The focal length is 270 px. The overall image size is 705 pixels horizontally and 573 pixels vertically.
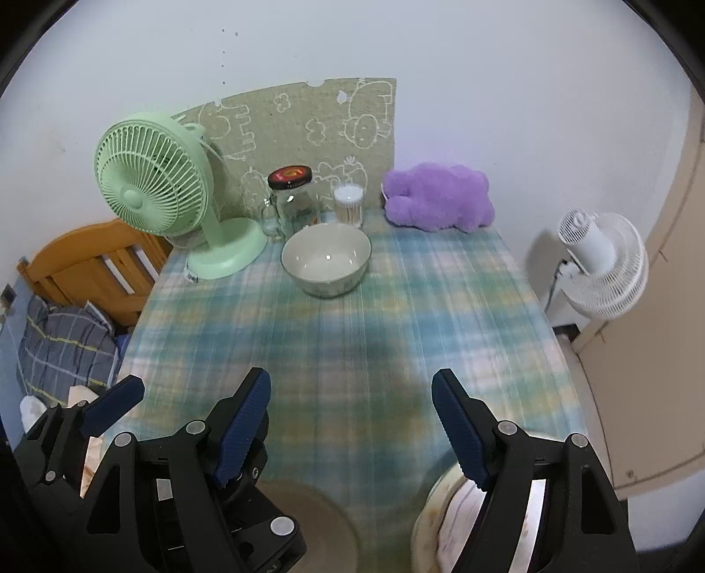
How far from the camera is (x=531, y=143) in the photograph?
415 millimetres

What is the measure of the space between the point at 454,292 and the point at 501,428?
34.6 cm

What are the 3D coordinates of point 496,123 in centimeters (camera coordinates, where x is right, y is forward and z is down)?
(29.1, 39.5, -35.6)

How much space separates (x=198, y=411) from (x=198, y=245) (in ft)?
1.10

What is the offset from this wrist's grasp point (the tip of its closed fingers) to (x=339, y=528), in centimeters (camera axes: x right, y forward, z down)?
(-1.0, 3.0, 14.2)

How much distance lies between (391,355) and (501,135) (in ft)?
1.60

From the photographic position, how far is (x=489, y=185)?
0.51 metres

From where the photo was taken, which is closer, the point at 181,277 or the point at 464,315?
the point at 464,315

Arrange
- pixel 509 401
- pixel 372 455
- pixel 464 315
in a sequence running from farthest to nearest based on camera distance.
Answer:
pixel 464 315 > pixel 509 401 > pixel 372 455

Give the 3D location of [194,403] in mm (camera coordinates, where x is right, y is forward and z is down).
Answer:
(-204, 297, 133)

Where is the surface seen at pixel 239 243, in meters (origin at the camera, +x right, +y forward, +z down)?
(-0.204, 0.466, -0.108)

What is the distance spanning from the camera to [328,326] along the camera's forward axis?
36.6 cm

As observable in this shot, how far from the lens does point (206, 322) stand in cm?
38.1

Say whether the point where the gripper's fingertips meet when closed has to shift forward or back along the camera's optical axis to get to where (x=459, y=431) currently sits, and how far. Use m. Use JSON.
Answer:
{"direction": "back", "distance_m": 0.046}

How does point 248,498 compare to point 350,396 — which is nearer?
point 248,498

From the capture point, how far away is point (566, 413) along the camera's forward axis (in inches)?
9.91

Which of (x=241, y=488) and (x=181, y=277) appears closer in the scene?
(x=241, y=488)

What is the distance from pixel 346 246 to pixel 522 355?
0.30m

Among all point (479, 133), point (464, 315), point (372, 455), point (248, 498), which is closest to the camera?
point (248, 498)

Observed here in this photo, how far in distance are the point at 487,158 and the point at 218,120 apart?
539mm

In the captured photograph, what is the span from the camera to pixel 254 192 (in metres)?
0.51

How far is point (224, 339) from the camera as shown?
1.183 feet

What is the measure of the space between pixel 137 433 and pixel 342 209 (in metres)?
0.50

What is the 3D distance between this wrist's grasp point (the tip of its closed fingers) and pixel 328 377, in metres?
0.20

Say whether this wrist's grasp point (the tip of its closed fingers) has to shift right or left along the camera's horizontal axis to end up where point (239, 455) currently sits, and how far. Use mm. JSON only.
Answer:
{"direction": "left", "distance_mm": 39}

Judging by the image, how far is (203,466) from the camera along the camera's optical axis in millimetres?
61

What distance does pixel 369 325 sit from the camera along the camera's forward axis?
364 millimetres
